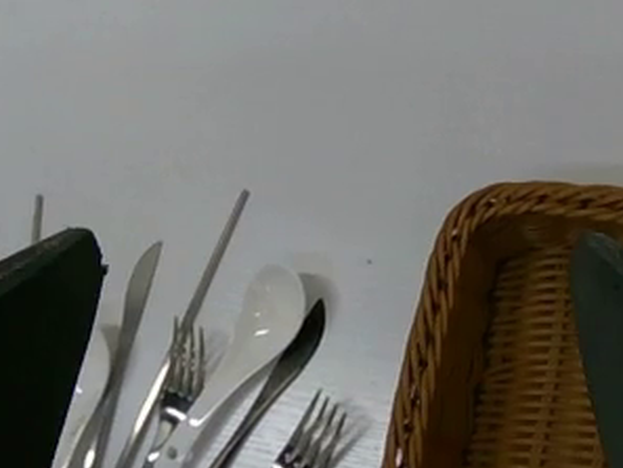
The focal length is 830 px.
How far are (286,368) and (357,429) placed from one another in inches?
2.09

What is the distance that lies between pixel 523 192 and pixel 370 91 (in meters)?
0.153

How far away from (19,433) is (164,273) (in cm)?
39.5

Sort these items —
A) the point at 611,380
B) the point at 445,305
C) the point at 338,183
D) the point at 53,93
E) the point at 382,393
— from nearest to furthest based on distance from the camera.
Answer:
the point at 611,380
the point at 445,305
the point at 382,393
the point at 338,183
the point at 53,93

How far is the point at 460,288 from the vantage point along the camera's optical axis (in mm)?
384

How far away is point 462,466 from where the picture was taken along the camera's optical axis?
401 millimetres

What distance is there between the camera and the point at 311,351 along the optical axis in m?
0.461

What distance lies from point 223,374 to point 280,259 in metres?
0.072

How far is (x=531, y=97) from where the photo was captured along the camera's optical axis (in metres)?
0.458

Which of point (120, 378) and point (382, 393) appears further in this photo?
point (120, 378)

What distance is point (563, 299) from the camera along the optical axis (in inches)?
16.07

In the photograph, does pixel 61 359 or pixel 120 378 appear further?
pixel 120 378

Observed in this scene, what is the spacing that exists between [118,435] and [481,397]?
8.39 inches

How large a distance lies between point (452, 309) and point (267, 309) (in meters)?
0.122

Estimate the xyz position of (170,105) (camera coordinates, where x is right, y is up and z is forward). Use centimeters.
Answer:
(-9.4, 8.6, 55.4)

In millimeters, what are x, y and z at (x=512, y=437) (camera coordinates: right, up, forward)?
(97, -97, 400)

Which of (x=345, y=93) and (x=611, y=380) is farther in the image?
(x=345, y=93)

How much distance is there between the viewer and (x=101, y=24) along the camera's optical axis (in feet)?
1.982

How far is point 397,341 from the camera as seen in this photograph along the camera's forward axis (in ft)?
1.460

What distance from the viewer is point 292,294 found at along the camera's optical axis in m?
0.453

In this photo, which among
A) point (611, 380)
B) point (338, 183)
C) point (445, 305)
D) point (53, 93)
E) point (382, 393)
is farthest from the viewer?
point (53, 93)

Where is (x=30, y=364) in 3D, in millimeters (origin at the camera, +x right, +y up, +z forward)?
(-41, -19, 125)

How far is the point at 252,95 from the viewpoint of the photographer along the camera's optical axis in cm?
53.2
